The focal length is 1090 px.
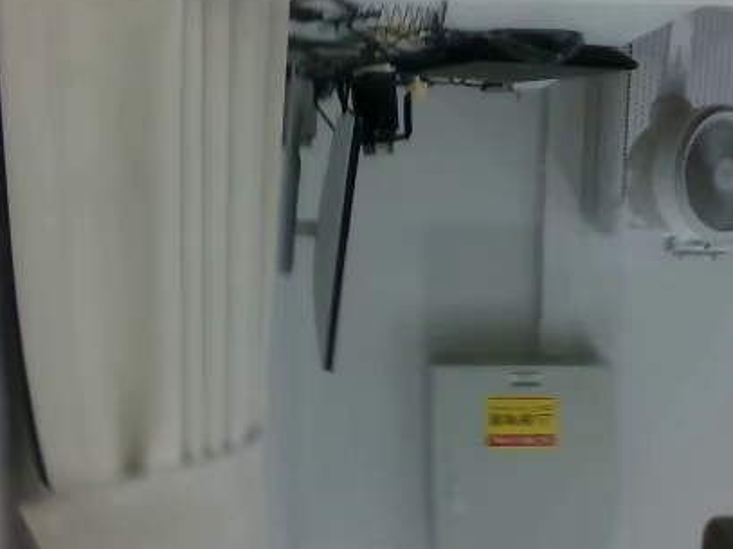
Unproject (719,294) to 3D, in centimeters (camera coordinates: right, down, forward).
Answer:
(101.1, 5.7, 312.4)

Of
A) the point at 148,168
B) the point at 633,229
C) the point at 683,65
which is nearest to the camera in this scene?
the point at 148,168

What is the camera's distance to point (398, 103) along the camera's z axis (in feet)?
7.272

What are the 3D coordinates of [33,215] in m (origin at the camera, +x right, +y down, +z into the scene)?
(-0.215, -0.038, 0.717)

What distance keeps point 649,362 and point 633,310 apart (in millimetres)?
163

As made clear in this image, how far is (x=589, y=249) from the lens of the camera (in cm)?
312.2

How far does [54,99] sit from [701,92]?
7.517ft

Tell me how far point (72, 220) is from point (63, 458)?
163 mm

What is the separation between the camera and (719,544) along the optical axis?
0.386 ft

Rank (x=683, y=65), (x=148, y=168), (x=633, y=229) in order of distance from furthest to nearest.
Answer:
(x=633, y=229) → (x=683, y=65) → (x=148, y=168)

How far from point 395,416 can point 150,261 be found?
254.3 cm

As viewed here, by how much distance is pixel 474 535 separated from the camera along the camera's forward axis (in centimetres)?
325.3

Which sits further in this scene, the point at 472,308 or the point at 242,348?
the point at 472,308

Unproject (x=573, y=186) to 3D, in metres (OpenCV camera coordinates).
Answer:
(0.586, -0.250, 3.092)

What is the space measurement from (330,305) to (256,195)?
933 millimetres

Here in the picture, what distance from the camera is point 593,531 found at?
3239mm

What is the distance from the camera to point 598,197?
3.075m

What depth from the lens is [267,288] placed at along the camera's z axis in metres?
0.815

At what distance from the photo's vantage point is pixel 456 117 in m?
3.067

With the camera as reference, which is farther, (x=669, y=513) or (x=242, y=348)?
(x=669, y=513)

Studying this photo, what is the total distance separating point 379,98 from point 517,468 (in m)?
1.458

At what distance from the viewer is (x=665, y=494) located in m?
3.220
